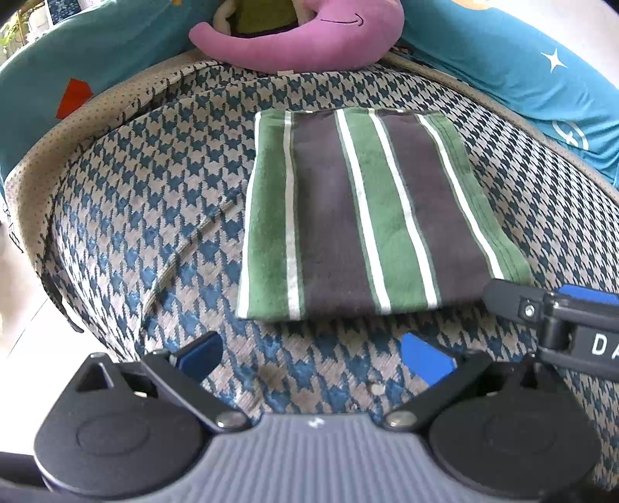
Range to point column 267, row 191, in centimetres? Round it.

18

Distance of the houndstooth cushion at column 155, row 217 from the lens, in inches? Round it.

8

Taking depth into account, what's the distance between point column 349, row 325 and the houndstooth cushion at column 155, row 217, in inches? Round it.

6

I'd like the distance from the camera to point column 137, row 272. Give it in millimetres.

180

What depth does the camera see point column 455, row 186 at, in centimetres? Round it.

20

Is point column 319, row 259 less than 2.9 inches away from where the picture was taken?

no

